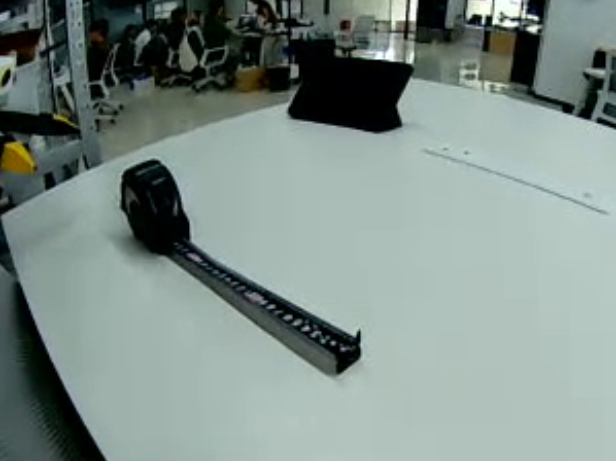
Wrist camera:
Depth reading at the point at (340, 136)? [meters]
0.759 m.

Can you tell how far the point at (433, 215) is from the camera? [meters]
0.486 m.

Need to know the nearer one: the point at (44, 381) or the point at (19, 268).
The point at (44, 381).

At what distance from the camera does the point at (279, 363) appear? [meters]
0.298 m.

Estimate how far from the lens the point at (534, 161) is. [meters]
0.652 m.

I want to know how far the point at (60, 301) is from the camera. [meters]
0.388 m.

